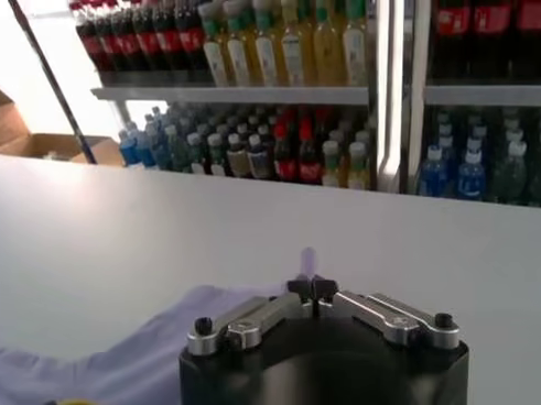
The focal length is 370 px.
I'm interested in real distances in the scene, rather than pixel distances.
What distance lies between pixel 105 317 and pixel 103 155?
6.844ft

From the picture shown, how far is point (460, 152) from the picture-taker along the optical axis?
0.85m

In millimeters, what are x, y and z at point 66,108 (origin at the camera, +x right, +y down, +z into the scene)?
(-612, -284, 1159)

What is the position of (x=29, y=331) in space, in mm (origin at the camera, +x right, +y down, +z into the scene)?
(-176, 95, 281)

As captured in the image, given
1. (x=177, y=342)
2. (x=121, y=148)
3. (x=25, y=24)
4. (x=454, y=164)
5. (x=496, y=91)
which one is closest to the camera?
(x=177, y=342)

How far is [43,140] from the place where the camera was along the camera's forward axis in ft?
8.31

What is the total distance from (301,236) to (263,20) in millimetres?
682

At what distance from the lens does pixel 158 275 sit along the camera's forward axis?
30.5cm

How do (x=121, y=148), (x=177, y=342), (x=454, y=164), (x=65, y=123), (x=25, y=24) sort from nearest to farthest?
(x=177, y=342)
(x=454, y=164)
(x=25, y=24)
(x=121, y=148)
(x=65, y=123)

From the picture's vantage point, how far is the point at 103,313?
0.926ft

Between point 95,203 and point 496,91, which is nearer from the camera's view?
point 95,203

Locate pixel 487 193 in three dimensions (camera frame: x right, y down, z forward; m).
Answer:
(0.496, -0.021, 0.793)

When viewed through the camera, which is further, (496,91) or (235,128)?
(235,128)

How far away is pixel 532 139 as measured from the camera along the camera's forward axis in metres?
0.76

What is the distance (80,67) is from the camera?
6.944 feet

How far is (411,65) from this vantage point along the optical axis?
2.224ft

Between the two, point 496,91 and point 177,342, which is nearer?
point 177,342

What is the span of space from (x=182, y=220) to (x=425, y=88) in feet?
1.93

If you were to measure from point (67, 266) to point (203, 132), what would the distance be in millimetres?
851

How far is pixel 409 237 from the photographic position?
285 mm

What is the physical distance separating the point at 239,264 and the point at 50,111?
2657 mm

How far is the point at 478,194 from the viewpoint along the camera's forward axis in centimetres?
78.8

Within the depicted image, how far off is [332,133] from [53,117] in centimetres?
222.7
